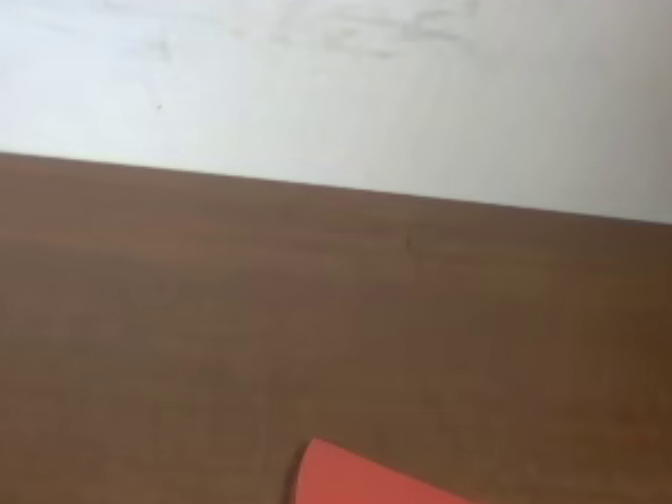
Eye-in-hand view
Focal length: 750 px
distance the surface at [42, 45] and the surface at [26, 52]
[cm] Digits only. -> 1.4
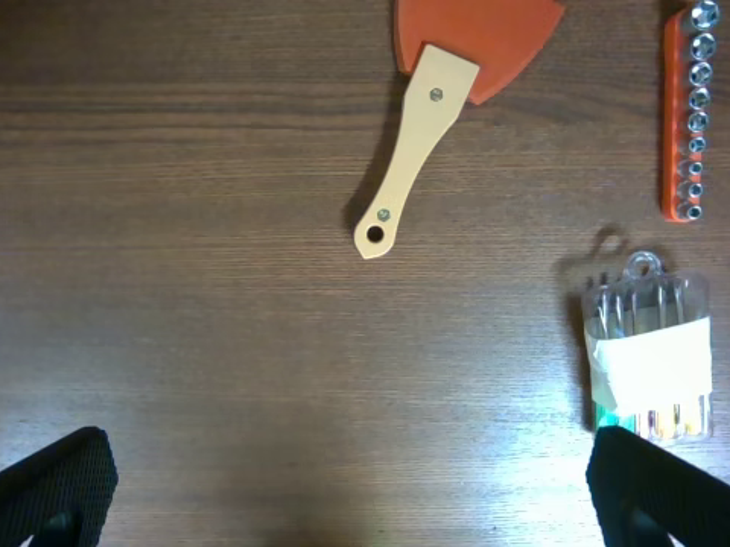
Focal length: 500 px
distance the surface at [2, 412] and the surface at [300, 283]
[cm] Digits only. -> 24.1
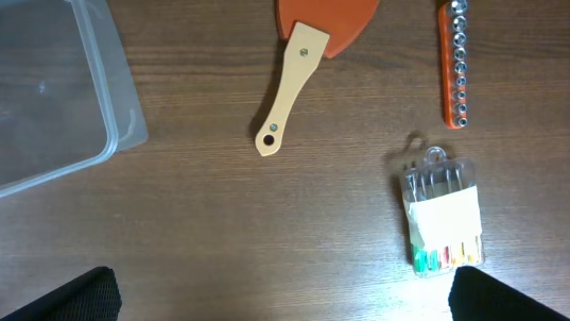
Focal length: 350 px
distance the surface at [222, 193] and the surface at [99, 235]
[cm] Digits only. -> 13.5
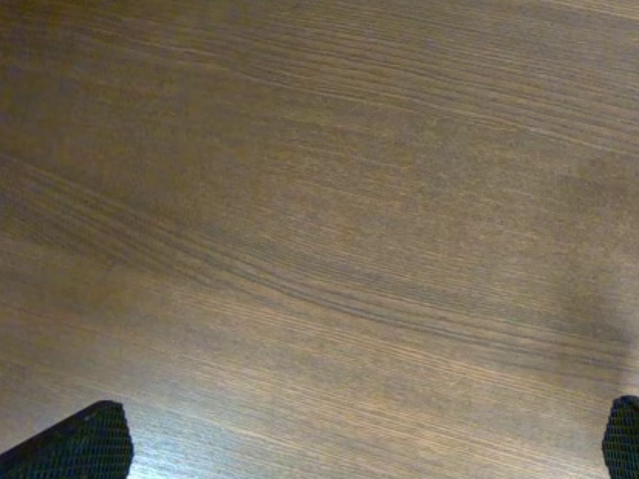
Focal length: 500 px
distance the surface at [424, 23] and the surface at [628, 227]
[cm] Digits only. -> 22.1
